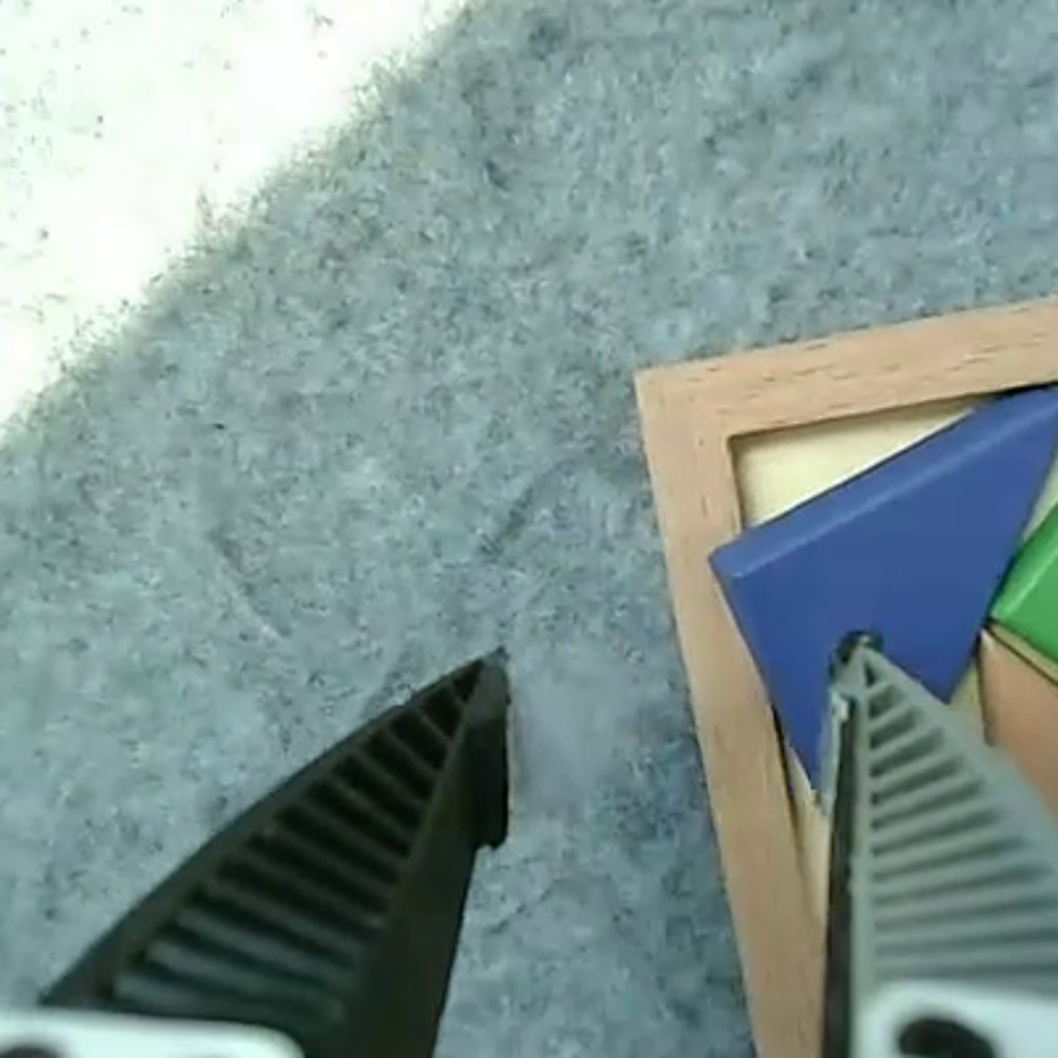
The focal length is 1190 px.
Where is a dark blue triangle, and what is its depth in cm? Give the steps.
Location: (909, 559)
Opposite edges: (872, 466), (972, 651)
Size in pixels = √((972 − 872)² + (651 − 466)²) = 210 px
Actual size ≈ 2.5 cm
Depth = focal length × actual size ÷ size in pixels = 1190 × 2.5 ÷ 210 = 14.2 cm
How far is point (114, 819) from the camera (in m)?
0.172
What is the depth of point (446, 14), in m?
0.149
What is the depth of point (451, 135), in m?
0.152
